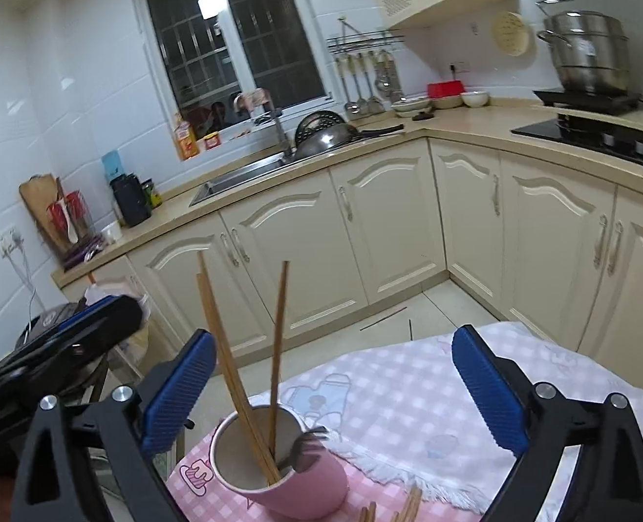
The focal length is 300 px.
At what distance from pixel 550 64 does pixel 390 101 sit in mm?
935

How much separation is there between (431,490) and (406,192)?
1.121 metres

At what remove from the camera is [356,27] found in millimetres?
1291

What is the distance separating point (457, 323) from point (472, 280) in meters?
0.202

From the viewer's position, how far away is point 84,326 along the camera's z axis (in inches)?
3.84

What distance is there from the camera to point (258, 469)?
0.709 ft

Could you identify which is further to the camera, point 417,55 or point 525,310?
point 417,55

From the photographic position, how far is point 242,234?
3.578 feet

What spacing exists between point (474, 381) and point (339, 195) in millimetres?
1067

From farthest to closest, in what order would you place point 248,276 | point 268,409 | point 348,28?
point 348,28, point 248,276, point 268,409

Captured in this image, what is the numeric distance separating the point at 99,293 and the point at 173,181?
0.737m

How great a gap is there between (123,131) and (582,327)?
82.65 inches

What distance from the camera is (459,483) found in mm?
189

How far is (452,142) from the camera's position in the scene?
0.947 metres

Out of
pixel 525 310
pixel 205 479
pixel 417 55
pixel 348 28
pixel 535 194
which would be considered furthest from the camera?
pixel 417 55

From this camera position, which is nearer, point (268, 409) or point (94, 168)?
point (268, 409)

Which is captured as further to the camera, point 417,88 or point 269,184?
point 417,88

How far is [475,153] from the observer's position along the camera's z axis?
2.799ft

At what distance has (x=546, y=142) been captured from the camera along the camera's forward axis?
583 mm

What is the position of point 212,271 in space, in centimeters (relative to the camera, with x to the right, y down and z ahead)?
(-42.5, 4.3, 112.4)

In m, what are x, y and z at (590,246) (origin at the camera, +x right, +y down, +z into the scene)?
(0.657, -0.025, 0.521)

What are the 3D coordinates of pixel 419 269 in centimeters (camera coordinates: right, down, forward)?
(46.4, 4.2, 137.7)

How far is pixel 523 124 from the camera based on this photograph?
0.773 meters
